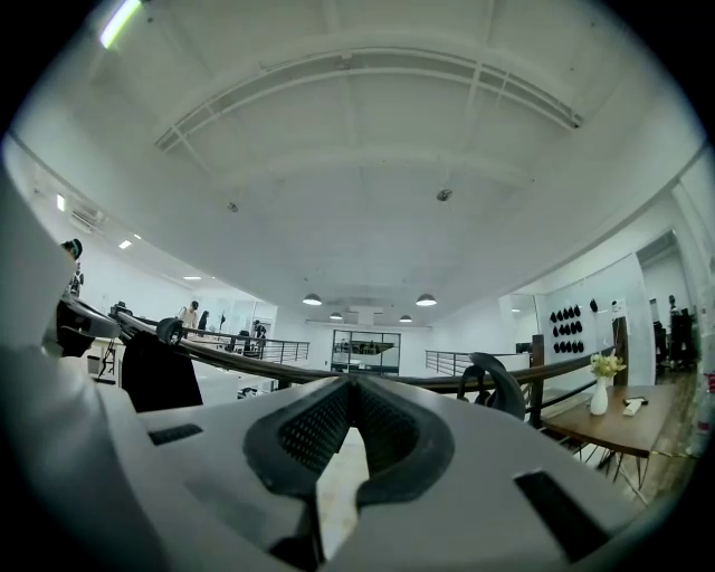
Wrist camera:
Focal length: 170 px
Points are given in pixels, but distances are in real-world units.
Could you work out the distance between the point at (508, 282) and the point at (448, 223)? ~165.3 cm
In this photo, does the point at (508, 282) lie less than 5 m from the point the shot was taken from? yes
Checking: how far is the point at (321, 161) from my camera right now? ~206.3 cm
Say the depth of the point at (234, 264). ~323.0 cm
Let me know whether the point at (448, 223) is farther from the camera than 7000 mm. no
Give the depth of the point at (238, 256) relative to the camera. ~326.3 cm
